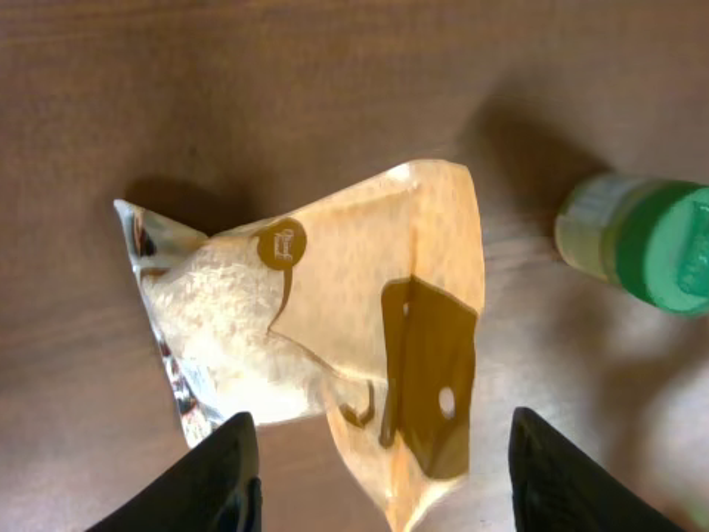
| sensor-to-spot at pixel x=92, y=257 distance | 26.6cm |
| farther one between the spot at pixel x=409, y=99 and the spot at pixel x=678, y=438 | the spot at pixel x=678, y=438 |
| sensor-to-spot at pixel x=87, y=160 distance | 25.4cm |
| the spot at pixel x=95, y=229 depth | 26.3cm |
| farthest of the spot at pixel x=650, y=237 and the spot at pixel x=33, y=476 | the spot at pixel x=33, y=476 |
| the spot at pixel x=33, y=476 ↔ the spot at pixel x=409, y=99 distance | 31.1cm |
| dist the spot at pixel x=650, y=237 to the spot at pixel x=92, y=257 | 28.9cm |
